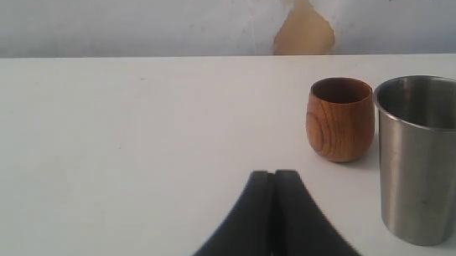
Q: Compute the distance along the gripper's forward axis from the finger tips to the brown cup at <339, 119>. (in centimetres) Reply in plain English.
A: Along the tool axis, the brown cup at <339, 119> sits beyond the tool tip by 26.7cm.
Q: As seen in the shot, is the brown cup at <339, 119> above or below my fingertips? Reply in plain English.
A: The brown cup at <339, 119> appears above the fingertips in the shot.
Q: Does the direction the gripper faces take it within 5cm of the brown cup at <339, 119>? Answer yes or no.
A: no
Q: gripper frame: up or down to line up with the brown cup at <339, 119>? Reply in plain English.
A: To aim directly at the brown cup at <339, 119>, the end effector must shift, in its own frame, down.
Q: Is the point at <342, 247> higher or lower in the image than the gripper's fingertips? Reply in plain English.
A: The point at <342, 247> is lower in the image.
